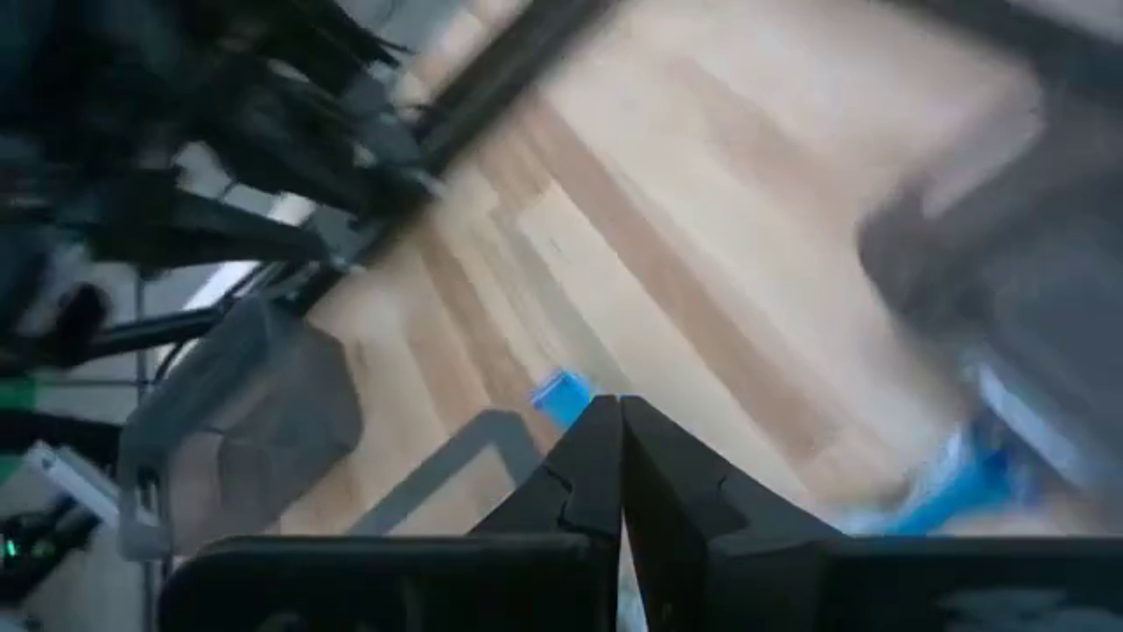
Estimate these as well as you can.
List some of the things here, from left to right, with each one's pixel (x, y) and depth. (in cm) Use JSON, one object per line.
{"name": "gray plastic bin", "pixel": [264, 406], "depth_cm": 45.5}
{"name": "blue plastic object", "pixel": [565, 395], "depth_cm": 35.2}
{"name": "blue plastic object", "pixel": [978, 467], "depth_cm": 24.9}

